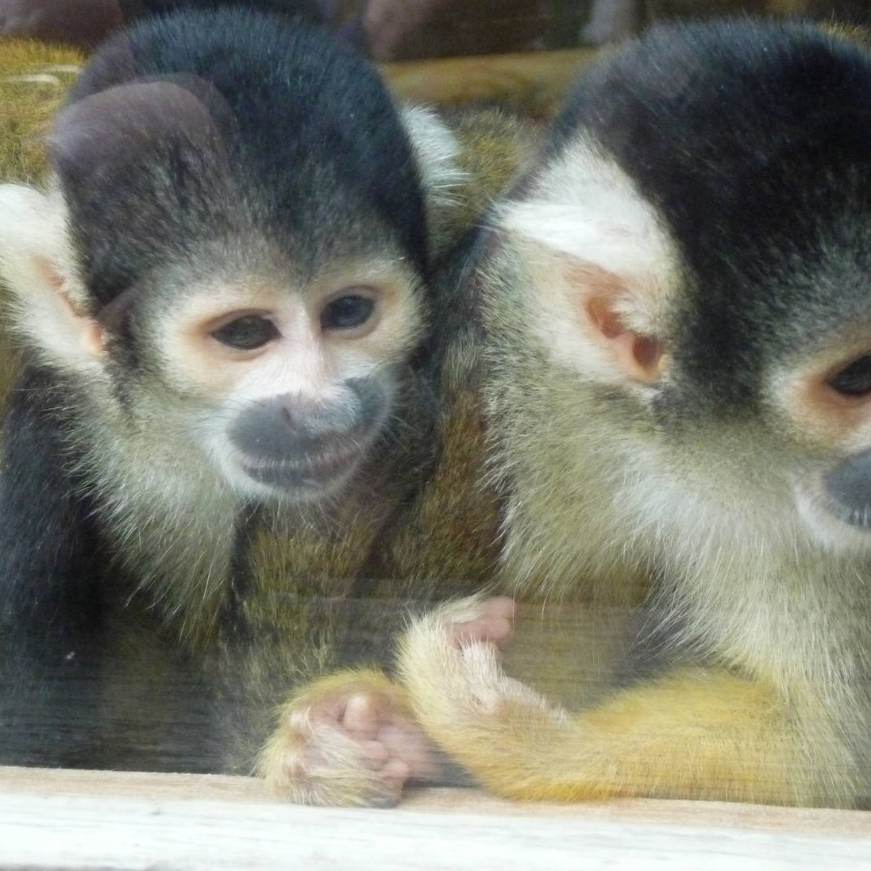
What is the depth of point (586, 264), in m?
0.452
